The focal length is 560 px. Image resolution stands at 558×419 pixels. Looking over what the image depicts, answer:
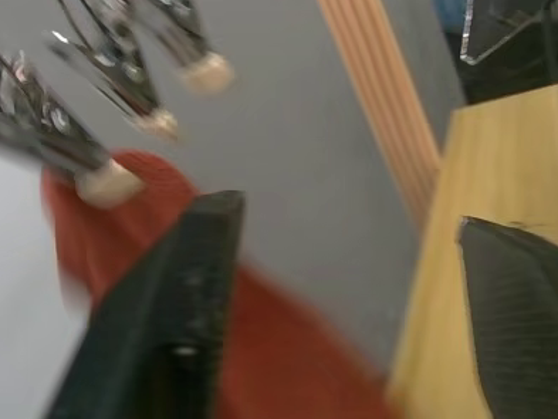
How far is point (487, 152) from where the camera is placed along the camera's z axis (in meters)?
0.490

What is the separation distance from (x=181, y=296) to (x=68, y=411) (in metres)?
0.017

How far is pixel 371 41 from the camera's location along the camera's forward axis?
441 mm

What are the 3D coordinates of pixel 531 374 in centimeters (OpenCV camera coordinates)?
(3.3, 2.2, 7.2)

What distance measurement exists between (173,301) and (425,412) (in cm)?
27.3

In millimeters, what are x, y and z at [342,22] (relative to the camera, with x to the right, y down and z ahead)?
(51, -148, 435)

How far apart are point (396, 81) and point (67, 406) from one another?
0.432m

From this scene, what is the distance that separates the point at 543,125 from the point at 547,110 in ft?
0.077

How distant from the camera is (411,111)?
1.530ft

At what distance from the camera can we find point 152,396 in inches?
2.41

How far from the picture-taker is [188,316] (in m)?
0.066

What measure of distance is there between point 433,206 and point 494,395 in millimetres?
404

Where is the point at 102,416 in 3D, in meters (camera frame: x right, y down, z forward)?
(-0.017, 0.021, 0.057)

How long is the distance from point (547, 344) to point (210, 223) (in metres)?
0.048

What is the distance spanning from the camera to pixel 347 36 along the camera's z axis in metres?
0.441

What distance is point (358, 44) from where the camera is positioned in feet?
1.452

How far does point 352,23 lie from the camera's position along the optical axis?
1.428 feet

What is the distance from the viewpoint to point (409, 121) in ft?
1.538
